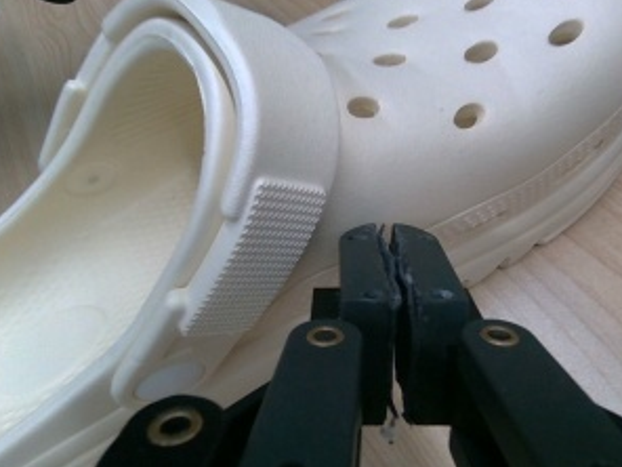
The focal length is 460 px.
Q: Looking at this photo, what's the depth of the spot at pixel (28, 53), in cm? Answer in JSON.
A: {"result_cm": 30.5}
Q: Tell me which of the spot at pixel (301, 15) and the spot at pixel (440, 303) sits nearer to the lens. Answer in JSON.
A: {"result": "spot at pixel (440, 303)"}
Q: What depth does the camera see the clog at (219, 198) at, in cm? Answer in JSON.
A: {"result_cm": 8.7}
